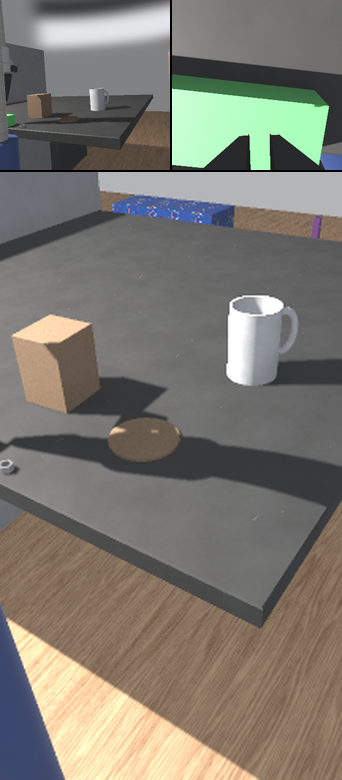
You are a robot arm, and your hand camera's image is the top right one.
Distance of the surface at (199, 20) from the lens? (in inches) Approx. 7.6 in.
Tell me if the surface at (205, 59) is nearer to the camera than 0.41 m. Yes.
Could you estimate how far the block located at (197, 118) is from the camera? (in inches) Approx. 6.6 in.
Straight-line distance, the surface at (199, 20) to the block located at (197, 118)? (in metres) Approx. 0.065 m.
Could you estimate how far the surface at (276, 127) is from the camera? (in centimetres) Approx. 16.9 cm.
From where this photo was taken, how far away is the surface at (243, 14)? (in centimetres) Approx. 19.3 cm.
